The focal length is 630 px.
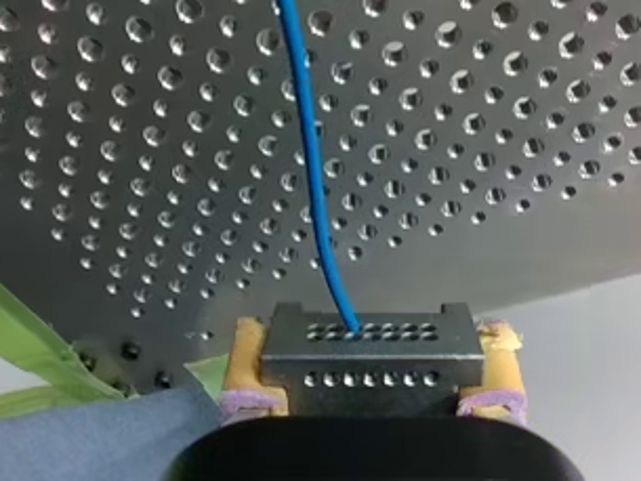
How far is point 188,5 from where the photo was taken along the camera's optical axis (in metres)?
0.221

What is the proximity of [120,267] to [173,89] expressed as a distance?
109 mm

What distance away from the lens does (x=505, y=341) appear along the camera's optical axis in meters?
0.125

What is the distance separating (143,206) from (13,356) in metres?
0.147

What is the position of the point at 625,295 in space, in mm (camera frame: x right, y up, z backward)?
(162, -29, -327)

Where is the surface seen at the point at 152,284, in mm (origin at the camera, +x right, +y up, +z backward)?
(-83, -22, -319)

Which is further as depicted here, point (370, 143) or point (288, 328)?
point (370, 143)

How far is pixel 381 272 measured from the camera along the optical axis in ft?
1.017

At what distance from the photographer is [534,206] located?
279 millimetres

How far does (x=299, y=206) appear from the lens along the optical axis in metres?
0.281

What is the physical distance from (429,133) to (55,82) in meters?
0.143

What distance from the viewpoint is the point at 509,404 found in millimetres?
113

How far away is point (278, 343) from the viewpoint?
119 millimetres

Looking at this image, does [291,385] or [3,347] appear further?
[3,347]

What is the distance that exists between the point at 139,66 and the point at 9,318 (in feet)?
0.572

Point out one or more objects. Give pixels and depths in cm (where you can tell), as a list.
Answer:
- tabletop (602, 141): 25.3 cm
- blue cable (312, 152)
- connector (370, 339): 11.9 cm

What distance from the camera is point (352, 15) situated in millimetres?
221

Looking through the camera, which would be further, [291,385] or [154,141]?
[154,141]
